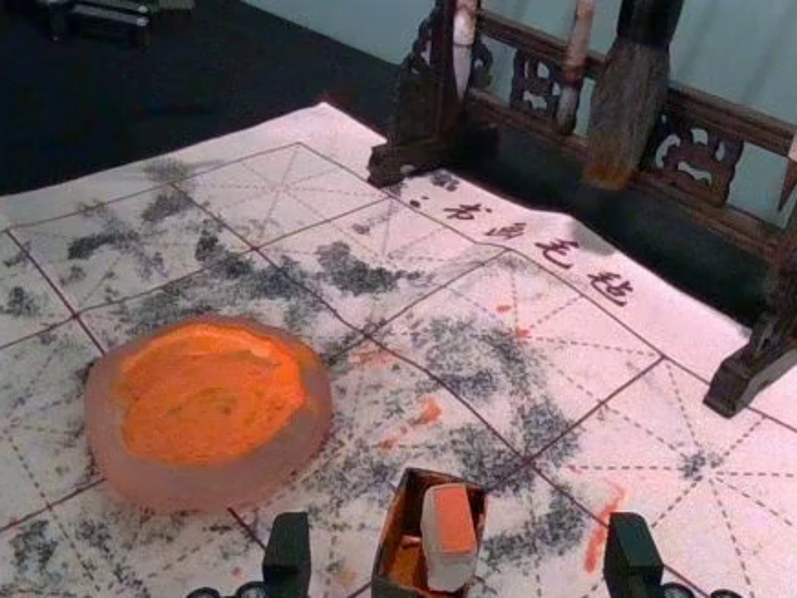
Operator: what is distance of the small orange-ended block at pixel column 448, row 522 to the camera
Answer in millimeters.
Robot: About 184 millimeters
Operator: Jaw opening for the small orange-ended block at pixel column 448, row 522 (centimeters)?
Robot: About 1.4 centimeters
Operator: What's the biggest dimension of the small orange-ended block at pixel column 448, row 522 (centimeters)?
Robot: About 2.8 centimeters
